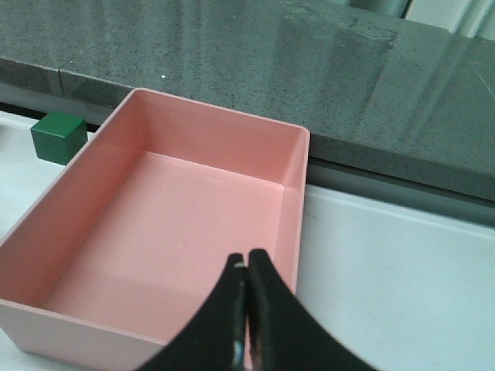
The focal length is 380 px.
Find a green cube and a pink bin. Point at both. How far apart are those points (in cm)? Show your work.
Green cube: at (59, 134), depth ≈ 49.4 cm
Pink bin: at (182, 183), depth ≈ 52.4 cm
Gap across the image ≈ 16.6 cm
Depth gap = 52.4 - 49.4 = 3.0 cm
Total distance = √(gap across the image² + depth gap²) = √(16.6² + 3.0²) = 16.9 cm
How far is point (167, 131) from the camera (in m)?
0.531
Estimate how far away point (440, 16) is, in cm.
96.3
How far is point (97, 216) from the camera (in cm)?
45.6
